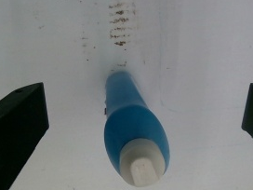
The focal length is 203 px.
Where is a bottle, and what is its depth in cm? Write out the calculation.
Pixel: (133, 125)
Edge pixels: (104, 142), (155, 116)
Size in the image = sqrt((155 - 104)^2 + (142 - 116)^2) = 57 px
Actual size ≈ 4.8 cm
Depth = focal length * actual size / size in the image = 203 * 4.8 / 57 = 17.1 cm
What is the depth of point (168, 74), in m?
0.326
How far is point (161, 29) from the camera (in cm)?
31.0
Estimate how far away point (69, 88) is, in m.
0.318
